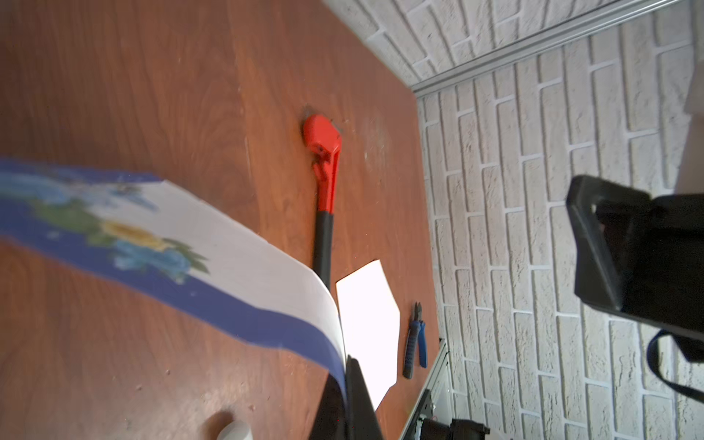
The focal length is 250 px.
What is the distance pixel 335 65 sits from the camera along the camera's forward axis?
37.5cm

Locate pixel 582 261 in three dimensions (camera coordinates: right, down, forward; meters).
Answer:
(0.128, 0.016, 0.134)

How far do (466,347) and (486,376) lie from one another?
0.295 ft

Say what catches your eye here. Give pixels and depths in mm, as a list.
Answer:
- envelope [367,323]: 399 mm

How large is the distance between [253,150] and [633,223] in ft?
0.926

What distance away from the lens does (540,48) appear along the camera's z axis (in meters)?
0.582

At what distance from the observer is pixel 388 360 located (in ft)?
1.484

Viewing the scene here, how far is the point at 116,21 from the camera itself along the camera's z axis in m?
0.162

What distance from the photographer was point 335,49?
0.378m

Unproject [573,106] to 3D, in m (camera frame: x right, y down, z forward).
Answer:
(0.526, -0.266, 0.571)

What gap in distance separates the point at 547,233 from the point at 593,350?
0.280m

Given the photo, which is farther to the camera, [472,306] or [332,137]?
[472,306]

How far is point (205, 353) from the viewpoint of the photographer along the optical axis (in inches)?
7.64

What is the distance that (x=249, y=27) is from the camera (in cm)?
25.0

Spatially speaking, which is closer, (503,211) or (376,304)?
(376,304)

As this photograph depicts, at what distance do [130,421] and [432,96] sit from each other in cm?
85.2

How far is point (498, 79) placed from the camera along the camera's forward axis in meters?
0.644

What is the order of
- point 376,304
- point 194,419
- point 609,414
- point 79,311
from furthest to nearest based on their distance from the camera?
point 609,414
point 376,304
point 194,419
point 79,311
